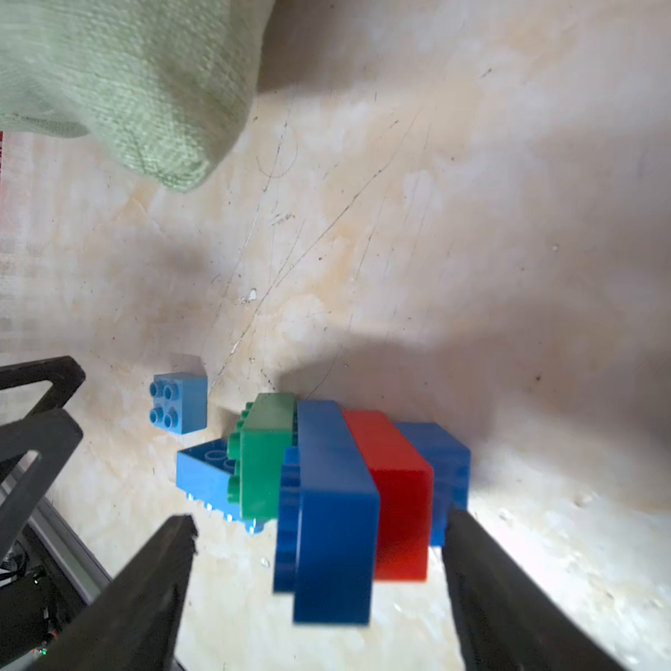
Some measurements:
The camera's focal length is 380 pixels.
> Am I, at my fingertips, closer than 20 centimetres to the blue square brick seen at (177, 390)? (yes/no)
yes
> Am I, at my fingertips, closer than 10 centimetres to the green brick seen at (263, 436)? (yes/no)
yes
